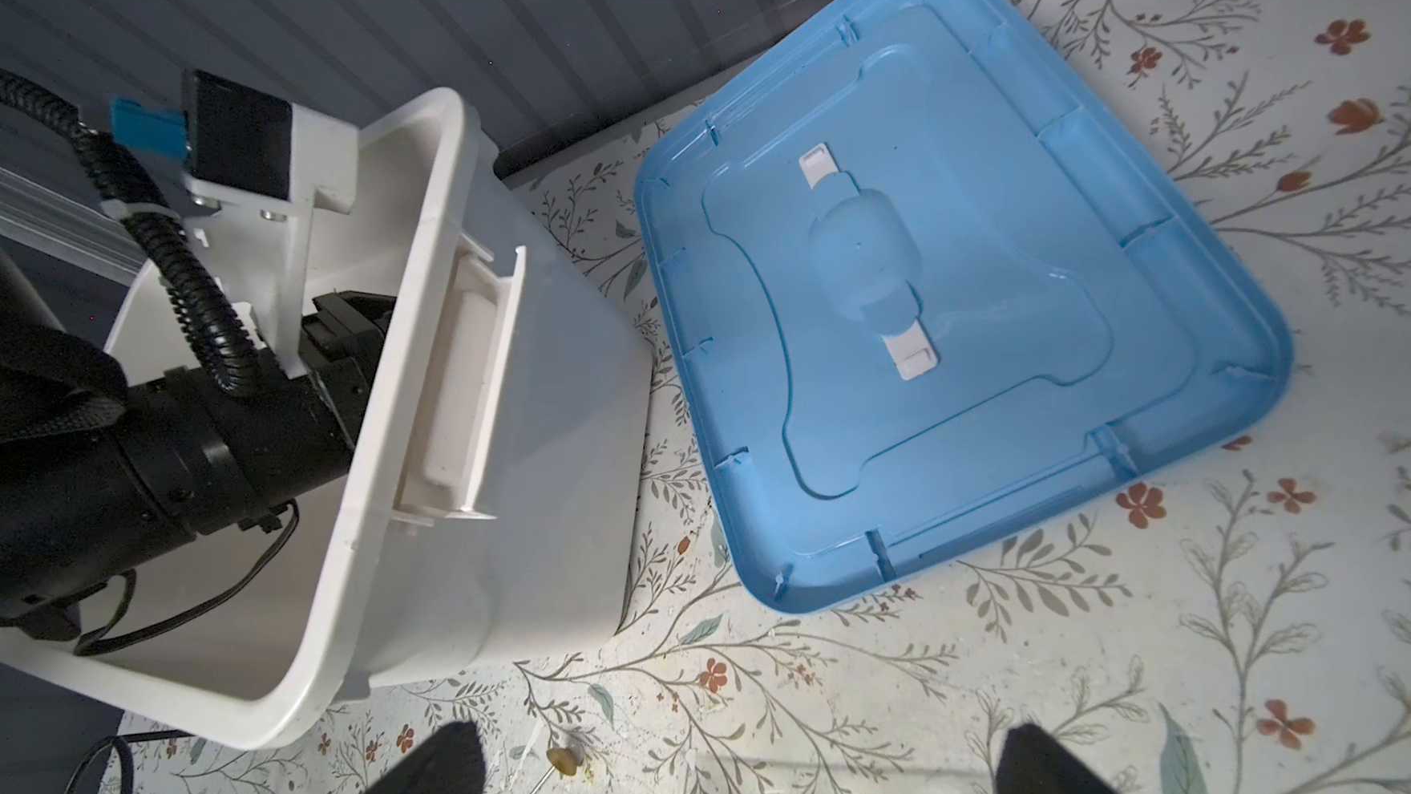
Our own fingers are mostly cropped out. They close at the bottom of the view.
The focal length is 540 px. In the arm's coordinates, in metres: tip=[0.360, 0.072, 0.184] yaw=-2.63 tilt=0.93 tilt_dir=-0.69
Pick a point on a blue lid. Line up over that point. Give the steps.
Blue lid: at (959, 311)
Where the gripper would land: (904, 705)
Offset right in the picture ≈ 0.048 m
Offset up in the picture ≈ 0.170 m
Picture right, in the arm's axes = (cos(yaw), sin(yaw)) = (cos(-2.63), sin(-2.63)) = (-0.872, -0.490)
Picture up, in the arm's axes = (-sin(yaw), cos(yaw)) = (0.490, -0.872)
Move = offset right × picture right + offset up × picture up = 0.048 × (-0.872, -0.490) + 0.170 × (0.490, -0.872) = (0.041, -0.172) m
Goal = tip + move = (0.360, 0.072) + (0.041, -0.172) = (0.401, -0.100) m
Distance to move = √(0.041² + (-0.172)²) = 0.177 m
Already lined up (within 0.02 m)? 0.177 ≥ 0.02, so no
